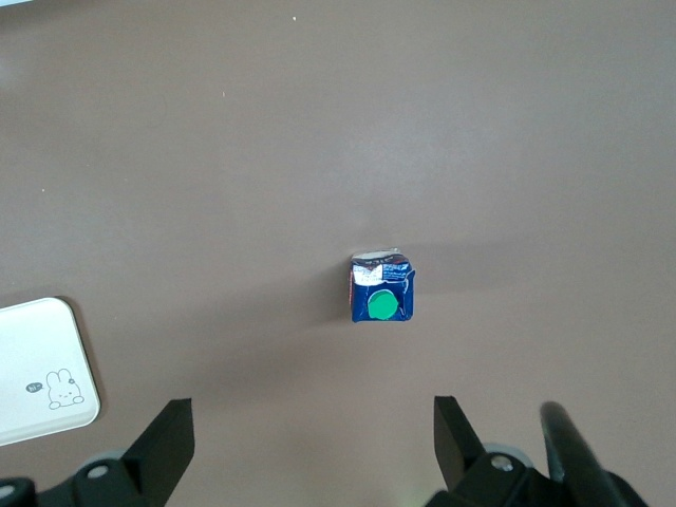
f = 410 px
I'd like to know the distance between the point at (391, 324) and the point at (402, 246). Answer in mm. Digits only. 125
If I drew a straight line from the point at (564, 279) to the point at (228, 89), how long would it be (mm)? Digits only. 596
Along the viewing direction, how far away is the point at (402, 246) (mm)? Digits only. 636
Range to the point at (484, 264) (mm)? Digits only. 637
Depth reading at the point at (1, 261) (mm)? Digits only. 647
How far from the camera would you say the point at (228, 89) is (mm)? Digits only. 614
